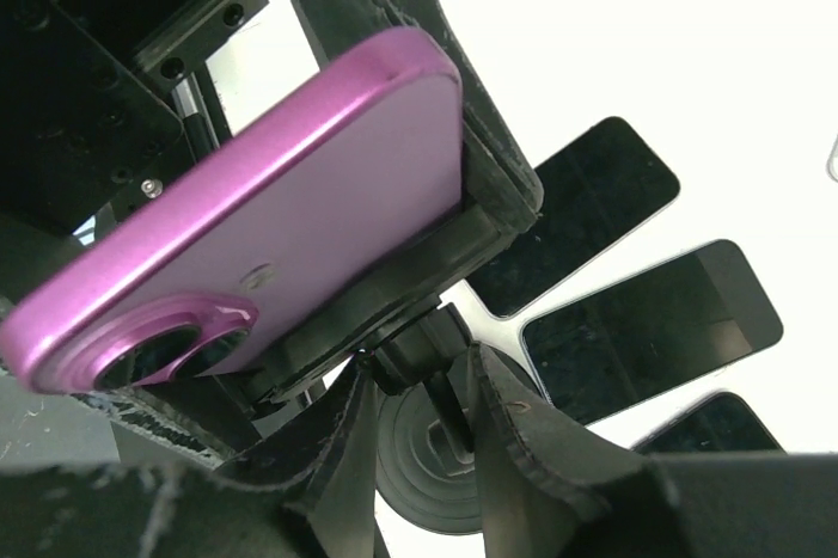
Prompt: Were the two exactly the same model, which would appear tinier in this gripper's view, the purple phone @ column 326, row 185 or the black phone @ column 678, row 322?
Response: the black phone

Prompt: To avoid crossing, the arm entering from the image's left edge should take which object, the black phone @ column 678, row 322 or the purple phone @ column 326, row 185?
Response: the purple phone

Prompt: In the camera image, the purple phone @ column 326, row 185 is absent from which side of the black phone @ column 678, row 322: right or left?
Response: right

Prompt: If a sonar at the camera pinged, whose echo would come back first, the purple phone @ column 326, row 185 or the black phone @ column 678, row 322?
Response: the purple phone

